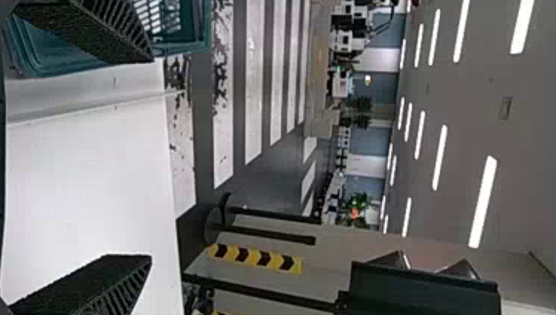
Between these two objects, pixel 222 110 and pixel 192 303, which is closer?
pixel 192 303

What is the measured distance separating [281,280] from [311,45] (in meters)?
5.184

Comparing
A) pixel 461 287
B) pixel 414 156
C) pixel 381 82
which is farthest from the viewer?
pixel 381 82

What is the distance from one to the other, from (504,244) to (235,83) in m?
3.132

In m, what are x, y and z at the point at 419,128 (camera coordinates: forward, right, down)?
(8.375, 3.678, -0.755)

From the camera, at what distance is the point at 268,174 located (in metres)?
4.394

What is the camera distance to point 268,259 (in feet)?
8.502

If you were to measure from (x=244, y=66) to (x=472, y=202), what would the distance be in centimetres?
344.2

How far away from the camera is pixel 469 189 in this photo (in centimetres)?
443.6

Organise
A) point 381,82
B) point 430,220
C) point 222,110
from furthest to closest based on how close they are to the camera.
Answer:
point 381,82 > point 430,220 > point 222,110

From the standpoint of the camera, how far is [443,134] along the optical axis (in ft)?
19.717

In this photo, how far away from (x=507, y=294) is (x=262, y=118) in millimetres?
2791

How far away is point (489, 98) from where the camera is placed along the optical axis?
4.045 metres

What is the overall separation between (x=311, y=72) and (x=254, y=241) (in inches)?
190.61

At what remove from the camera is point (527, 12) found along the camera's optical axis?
3.301 meters

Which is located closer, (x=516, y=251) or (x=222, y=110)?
(x=222, y=110)

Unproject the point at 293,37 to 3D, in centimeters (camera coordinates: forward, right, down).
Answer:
(499.4, 24.0, -185.6)

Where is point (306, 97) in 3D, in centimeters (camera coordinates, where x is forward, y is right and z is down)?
(670.5, 59.8, -125.1)

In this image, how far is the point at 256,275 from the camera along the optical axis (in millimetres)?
2679

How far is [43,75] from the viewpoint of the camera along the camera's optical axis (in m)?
0.232

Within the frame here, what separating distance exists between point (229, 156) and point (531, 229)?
275.6 centimetres

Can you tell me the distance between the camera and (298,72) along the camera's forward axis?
5.596 metres
